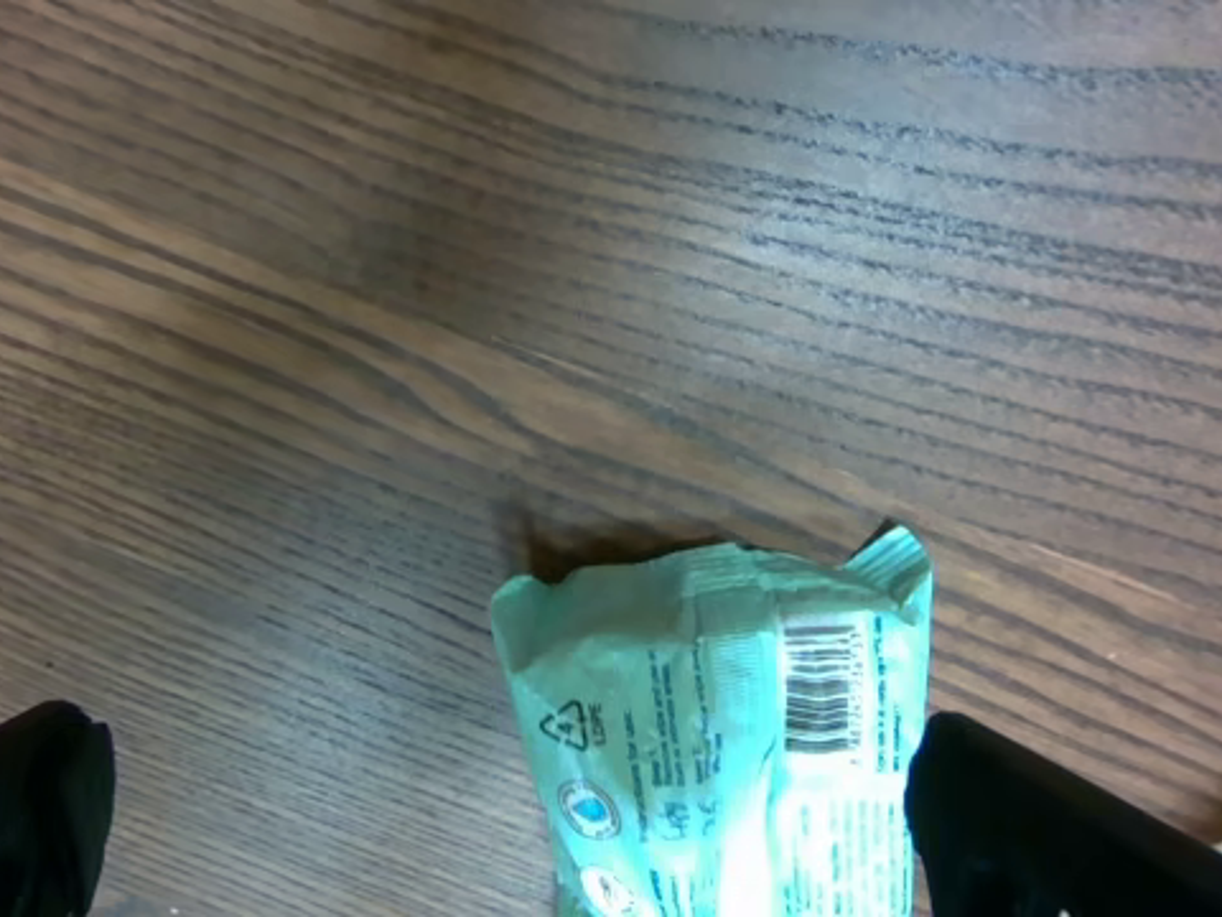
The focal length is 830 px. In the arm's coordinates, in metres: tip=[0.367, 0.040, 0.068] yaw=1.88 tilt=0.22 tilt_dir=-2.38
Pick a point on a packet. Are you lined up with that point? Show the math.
Packet: at (714, 666)
Where the gripper would land: (527, 530)
Offset right in the image: about 0.036 m
Offset up in the image: about -0.018 m
Image right, in the arm's axes = (cos(yaw), sin(yaw)) = (cos(1.88), sin(1.88)) = (-0.304, 0.953)
Image up, in the arm's axes = (-sin(yaw), cos(yaw)) = (-0.953, -0.304)
Move = offset right * image right + offset up * image up = 0.036 * (-0.304, 0.953) + (-0.018) * (-0.953, -0.304) = (0.006, 0.040) m
Goal = tip + move = (0.367, 0.040) + (0.006, 0.040) = (0.373, 0.080) m
Length of the move = sqrt(0.006^2 + 0.040^2) = 0.040 m
Lined up (within 0.02 m)? 0.040 >= 0.02, so no
